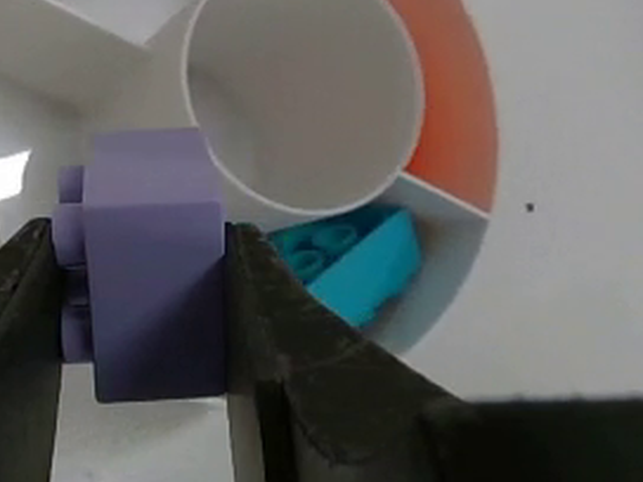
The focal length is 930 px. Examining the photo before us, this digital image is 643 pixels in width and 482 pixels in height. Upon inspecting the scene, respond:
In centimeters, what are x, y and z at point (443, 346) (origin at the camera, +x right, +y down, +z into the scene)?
(4.5, 3.9, 36.7)

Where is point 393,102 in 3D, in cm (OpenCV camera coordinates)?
(1.7, -3.4, 23.1)

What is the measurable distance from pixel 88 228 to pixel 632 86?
0.354 m

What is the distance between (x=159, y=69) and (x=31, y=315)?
0.117 meters

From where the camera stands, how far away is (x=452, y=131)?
276 mm

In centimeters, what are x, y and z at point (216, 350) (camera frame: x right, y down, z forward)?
(-1.6, 1.6, 13.8)

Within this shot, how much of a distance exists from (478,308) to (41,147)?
0.183 m

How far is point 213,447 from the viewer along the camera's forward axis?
0.318m

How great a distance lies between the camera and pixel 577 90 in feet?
1.362

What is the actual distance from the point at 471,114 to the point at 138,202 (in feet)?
0.529

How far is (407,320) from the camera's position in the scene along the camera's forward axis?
0.840ft

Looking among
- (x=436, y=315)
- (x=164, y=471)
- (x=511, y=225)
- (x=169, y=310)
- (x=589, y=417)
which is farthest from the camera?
(x=511, y=225)

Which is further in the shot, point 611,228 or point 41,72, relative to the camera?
point 611,228

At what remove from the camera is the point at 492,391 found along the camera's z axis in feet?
1.234

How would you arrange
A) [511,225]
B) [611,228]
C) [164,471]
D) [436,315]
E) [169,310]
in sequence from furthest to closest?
[611,228]
[511,225]
[164,471]
[436,315]
[169,310]

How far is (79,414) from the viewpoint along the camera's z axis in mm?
296

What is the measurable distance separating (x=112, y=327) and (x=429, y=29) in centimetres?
17.2

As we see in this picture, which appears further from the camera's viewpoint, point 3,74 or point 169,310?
point 3,74

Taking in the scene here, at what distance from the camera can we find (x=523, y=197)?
0.394 m

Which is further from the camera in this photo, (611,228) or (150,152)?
(611,228)

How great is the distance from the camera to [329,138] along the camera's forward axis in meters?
0.248

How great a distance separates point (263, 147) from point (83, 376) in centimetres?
9.6

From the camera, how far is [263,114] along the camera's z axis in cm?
27.4
